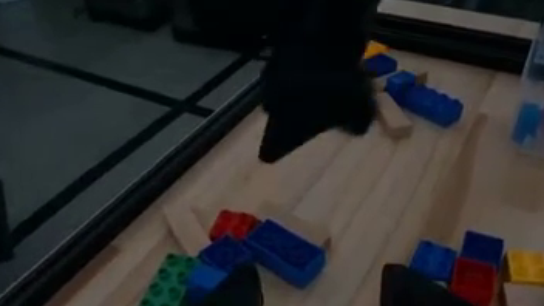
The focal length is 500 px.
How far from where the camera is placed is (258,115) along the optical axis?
2.061ft

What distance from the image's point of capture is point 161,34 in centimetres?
292.2

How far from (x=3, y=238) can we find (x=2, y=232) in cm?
2.9

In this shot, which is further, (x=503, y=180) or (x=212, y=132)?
(x=212, y=132)

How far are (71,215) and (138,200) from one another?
138.1 centimetres

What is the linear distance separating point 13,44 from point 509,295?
310.9cm

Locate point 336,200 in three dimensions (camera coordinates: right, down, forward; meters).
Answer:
(0.064, 0.048, 0.497)

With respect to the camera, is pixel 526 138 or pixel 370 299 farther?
pixel 526 138

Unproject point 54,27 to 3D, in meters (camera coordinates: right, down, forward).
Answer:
(-1.293, -0.743, 3.088)

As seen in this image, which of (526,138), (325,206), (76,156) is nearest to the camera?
(325,206)

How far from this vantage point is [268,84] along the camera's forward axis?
0.876 ft

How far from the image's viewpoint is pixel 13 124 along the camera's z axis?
2.244 meters

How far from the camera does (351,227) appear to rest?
46.3 centimetres

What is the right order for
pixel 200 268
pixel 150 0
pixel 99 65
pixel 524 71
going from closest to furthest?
pixel 200 268 < pixel 524 71 < pixel 99 65 < pixel 150 0

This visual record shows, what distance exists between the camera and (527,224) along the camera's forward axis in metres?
0.456

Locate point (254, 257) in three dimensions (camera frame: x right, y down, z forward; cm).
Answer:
(-1.5, 9.0, 42.6)

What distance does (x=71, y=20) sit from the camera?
10.302 feet

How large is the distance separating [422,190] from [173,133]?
5.625ft

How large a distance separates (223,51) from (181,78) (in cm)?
31.7

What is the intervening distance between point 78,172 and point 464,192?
5.646 ft

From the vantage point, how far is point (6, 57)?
2773 mm

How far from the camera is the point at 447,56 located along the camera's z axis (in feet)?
2.375

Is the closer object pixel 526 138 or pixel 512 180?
pixel 512 180
